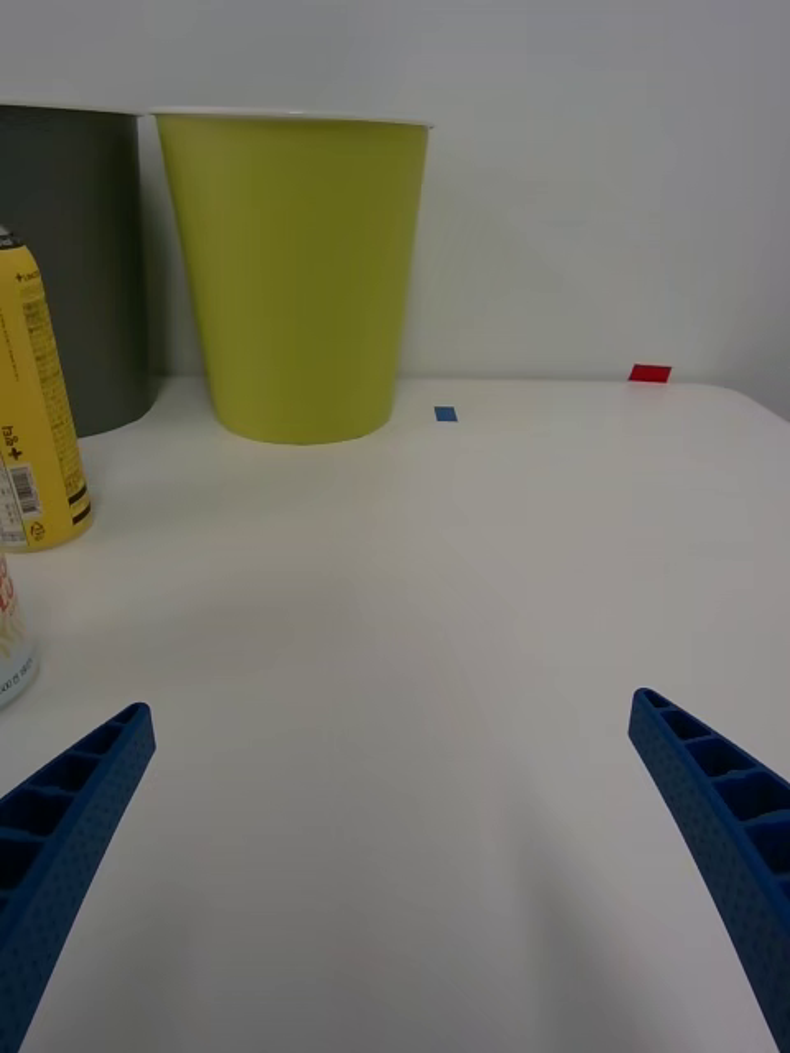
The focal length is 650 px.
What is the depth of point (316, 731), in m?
0.274
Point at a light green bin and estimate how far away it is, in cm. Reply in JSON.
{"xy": [297, 265], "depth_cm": 44.8}
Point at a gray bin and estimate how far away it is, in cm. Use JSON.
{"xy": [74, 191], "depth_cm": 43.4}
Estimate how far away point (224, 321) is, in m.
0.484
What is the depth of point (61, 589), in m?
0.350
